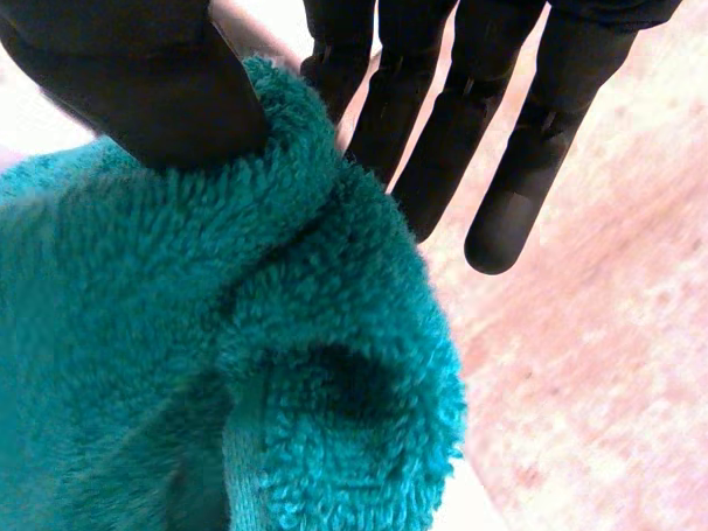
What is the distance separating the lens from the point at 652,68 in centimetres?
65.1

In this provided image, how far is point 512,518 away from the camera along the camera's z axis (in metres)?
0.643

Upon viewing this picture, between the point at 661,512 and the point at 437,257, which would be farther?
the point at 437,257

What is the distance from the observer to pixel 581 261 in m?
0.661

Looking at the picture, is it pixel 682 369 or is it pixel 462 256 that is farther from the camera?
pixel 462 256

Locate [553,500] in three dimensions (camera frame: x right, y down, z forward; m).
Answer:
(0.267, 0.315, 0.621)

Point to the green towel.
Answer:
(213, 367)

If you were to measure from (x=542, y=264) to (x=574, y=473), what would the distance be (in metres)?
0.288

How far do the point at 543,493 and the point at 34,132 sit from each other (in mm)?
714

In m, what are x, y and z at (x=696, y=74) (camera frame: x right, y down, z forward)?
(0.465, -0.260, 0.619)

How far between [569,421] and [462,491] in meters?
0.175

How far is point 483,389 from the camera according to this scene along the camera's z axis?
702 millimetres

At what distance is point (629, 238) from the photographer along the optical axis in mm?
632

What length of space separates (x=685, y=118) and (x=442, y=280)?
40.6 centimetres

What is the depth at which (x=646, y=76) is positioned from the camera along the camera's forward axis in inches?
25.69

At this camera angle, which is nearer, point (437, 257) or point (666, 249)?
point (666, 249)

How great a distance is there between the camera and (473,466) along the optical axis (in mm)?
686

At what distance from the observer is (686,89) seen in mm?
623
